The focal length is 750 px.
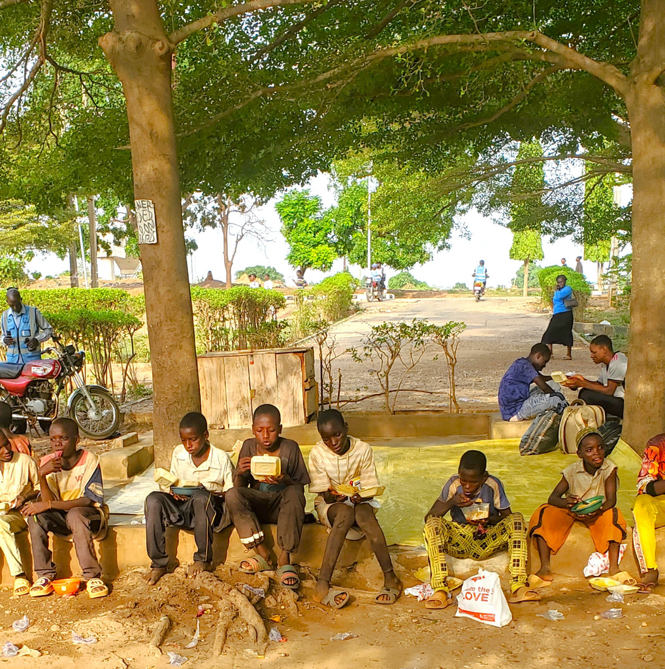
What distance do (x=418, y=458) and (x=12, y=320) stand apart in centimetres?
498

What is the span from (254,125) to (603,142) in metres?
6.70

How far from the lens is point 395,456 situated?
6.68 metres

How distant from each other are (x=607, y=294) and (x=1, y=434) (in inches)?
1273

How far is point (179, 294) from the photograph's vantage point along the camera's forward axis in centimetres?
582

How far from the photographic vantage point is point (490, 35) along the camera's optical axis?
20.2 feet

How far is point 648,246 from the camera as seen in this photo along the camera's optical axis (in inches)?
235

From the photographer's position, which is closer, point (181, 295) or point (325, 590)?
point (325, 590)

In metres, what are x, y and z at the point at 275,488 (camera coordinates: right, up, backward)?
(-0.37, -1.00, -4.86)

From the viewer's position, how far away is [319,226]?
46.9 metres

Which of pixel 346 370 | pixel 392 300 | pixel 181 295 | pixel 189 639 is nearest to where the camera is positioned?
pixel 189 639

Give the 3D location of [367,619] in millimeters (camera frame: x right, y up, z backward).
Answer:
(193, -1573, -4117)

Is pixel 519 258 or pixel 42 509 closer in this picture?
pixel 42 509

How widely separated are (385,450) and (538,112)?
15.8 ft

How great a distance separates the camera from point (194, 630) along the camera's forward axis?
4.06m

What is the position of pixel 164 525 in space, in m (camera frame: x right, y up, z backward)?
(-1.06, -1.20, -4.70)

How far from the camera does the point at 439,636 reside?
3.88 m

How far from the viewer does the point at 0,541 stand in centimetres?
470

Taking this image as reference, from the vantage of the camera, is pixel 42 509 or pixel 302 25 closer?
pixel 42 509

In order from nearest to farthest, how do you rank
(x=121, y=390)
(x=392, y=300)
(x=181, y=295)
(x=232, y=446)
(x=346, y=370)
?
(x=181, y=295) → (x=232, y=446) → (x=121, y=390) → (x=346, y=370) → (x=392, y=300)

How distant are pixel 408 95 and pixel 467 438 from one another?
150 inches

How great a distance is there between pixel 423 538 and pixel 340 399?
5.66 m

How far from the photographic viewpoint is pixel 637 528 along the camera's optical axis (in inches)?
172
